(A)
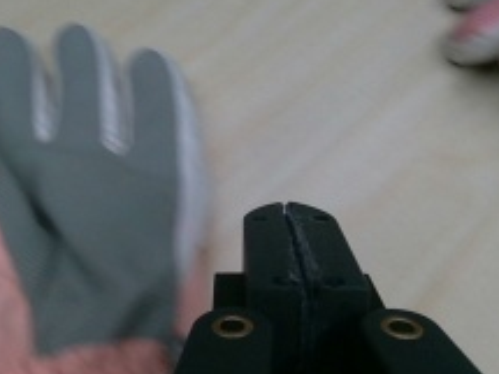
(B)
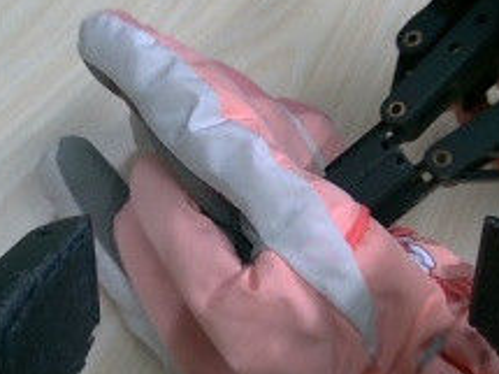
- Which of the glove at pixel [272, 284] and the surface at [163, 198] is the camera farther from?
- the surface at [163, 198]
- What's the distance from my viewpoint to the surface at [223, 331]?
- 11.0 centimeters
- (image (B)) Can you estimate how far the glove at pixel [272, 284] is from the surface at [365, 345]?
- 2.9 centimeters
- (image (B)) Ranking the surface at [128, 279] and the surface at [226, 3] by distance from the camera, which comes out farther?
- the surface at [226, 3]
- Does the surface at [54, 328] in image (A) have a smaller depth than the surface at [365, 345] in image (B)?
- no
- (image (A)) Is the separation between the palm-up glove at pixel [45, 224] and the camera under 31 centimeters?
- yes
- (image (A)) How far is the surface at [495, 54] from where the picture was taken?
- 22.0 centimeters
